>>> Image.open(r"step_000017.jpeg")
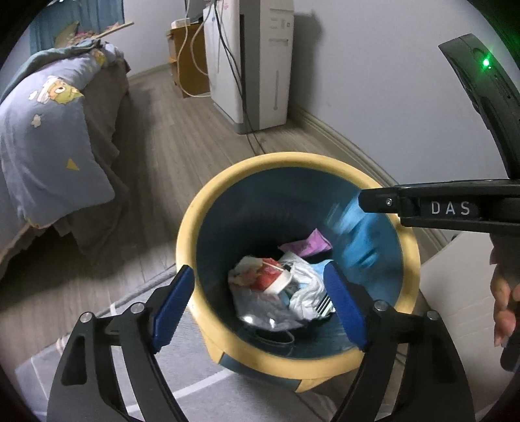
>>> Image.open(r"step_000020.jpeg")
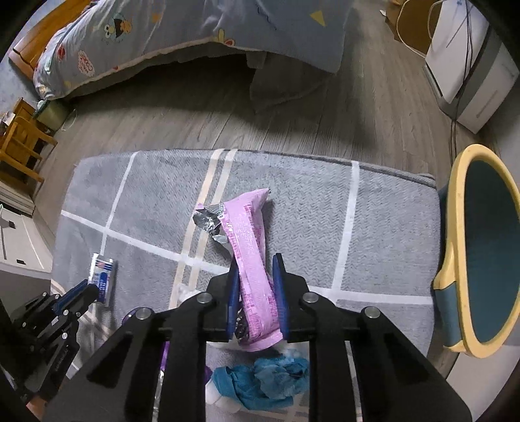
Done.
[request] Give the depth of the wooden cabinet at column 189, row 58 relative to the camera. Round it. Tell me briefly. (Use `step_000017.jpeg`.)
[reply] Approximately 86 centimeters.
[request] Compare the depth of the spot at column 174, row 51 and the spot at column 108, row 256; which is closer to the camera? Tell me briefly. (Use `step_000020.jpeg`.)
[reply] The spot at column 108, row 256, I think.
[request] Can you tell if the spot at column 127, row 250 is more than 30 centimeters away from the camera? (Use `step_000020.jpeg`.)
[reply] no
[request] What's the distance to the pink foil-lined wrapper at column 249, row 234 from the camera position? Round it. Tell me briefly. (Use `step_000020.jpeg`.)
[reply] Estimated at 11 centimeters.
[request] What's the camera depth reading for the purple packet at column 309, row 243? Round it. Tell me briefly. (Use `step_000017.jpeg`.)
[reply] Somewhere near 36 centimeters.
